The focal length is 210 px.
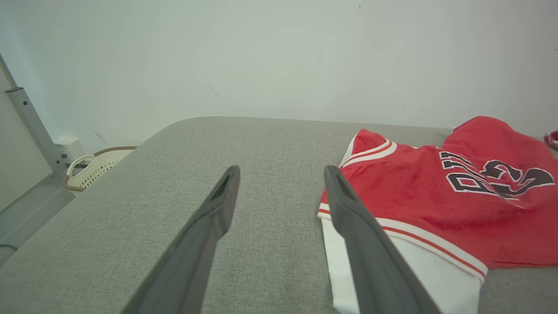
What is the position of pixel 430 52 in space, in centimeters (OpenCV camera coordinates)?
(39.8, -25.6, 54.0)

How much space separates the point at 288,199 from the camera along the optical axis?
0.811 ft

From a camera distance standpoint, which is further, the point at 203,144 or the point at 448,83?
the point at 448,83

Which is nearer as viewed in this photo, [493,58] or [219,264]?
[219,264]

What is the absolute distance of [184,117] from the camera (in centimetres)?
67.5

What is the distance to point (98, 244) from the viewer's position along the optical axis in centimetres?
20.6

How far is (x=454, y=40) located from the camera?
0.522m

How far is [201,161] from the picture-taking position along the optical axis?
31.8 centimetres

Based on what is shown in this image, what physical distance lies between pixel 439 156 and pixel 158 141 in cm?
43.5

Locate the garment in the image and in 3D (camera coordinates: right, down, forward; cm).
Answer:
(436,192), at (16.5, 4.3, 21.7)

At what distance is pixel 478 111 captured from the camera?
60.0cm

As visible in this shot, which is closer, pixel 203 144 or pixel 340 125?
pixel 203 144

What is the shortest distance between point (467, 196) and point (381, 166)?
0.084m

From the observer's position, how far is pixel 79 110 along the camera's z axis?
0.691m

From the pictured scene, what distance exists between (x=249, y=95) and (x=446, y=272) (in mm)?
575

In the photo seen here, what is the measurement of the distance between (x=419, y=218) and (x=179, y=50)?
0.653m

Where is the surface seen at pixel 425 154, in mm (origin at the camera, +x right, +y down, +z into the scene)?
(177, 5, 250)

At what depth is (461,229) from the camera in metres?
0.193
